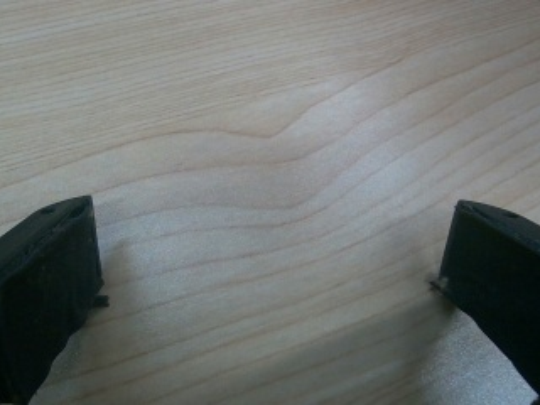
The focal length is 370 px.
- Looking at this photo, would you say the spot at (505, 279) is nearer to the camera than the spot at (451, 375)? Return a boolean.
= true
- Estimate the camera's range to the spot at (306, 112). (Unit: metres) A rough figure will do. Number only.
= 0.14
- If I'm looking through this camera, how far away is the spot at (324, 156) (metres)? A rough figure will do. Number only.
= 0.14
- The spot at (402, 238): less than 0.3 m from camera? Return a boolean.
= true
